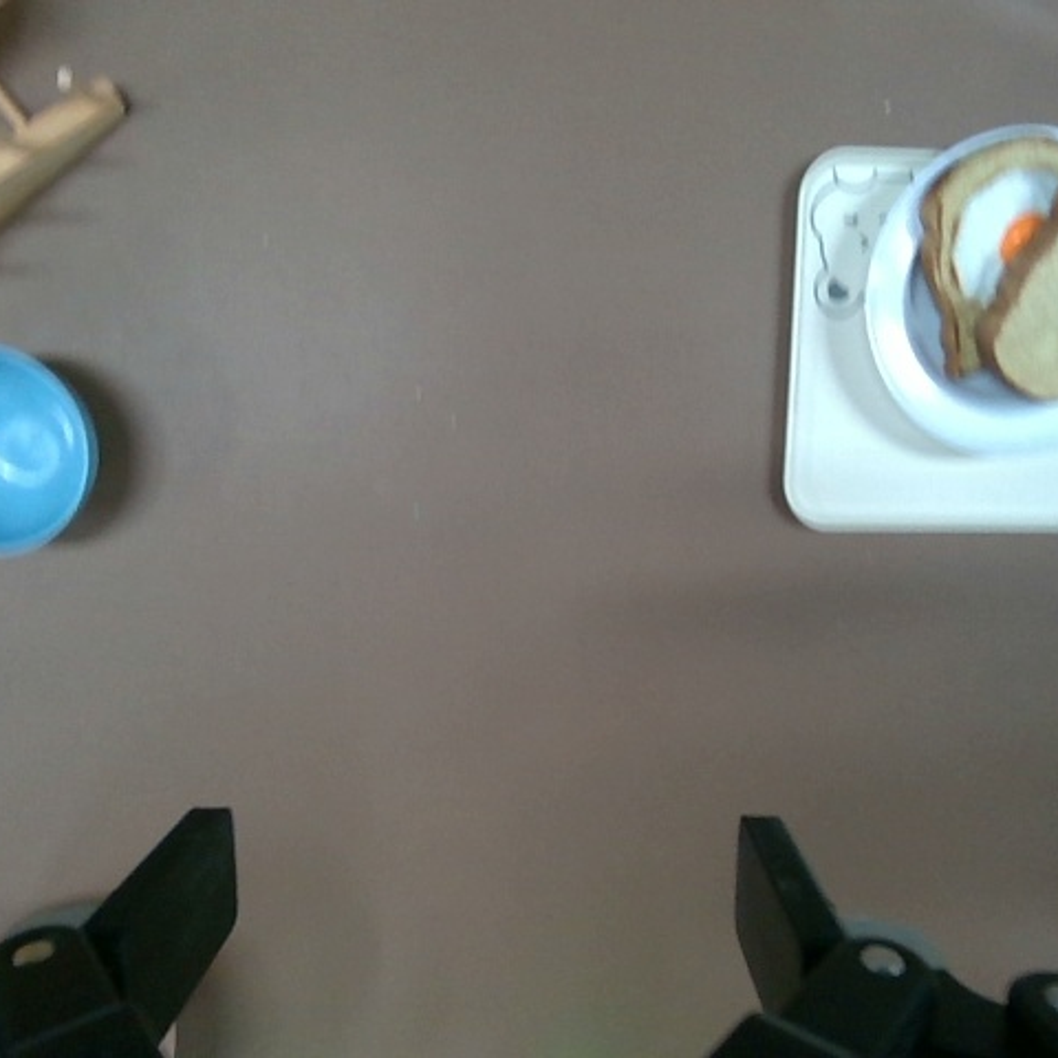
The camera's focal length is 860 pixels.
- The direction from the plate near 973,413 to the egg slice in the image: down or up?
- up
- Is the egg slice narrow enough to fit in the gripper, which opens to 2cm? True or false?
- false
